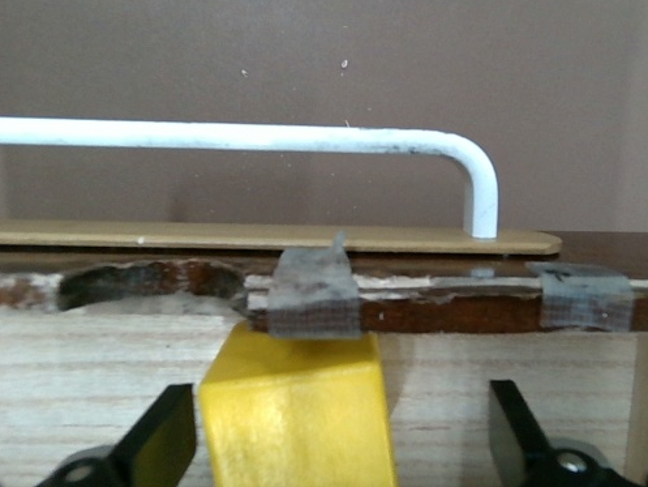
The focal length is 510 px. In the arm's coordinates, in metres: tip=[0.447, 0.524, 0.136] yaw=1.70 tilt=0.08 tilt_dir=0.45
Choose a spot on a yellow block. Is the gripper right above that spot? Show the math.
Yellow block: pixel (292, 408)
Going straight down, the gripper lands at: (342, 390)
Offset right in the image: about -0.011 m
Offset up in the image: about 0.014 m (measured in the arm's xy plane; from this camera angle, the point appears below the landing spot)
Image right, in the arm's axes = (cos(yaw), sin(yaw)) = (cos(1.70), sin(1.70)) = (-0.129, 0.992)
Image up, in the arm's axes = (-sin(yaw), cos(yaw)) = (-0.992, -0.129)
Move = offset right * image right + offset up * image up = -0.011 * (-0.129, 0.992) + 0.014 * (-0.992, -0.129) = (-0.012, -0.013) m
Goal = tip + move = (0.447, 0.524) + (-0.012, -0.013) = (0.435, 0.511) m
Distance to move = sqrt((-0.012)^2 + (-0.013)^2) = 0.018 m
Lined up (within 0.02 m)? 0.018 < 0.02, so yes
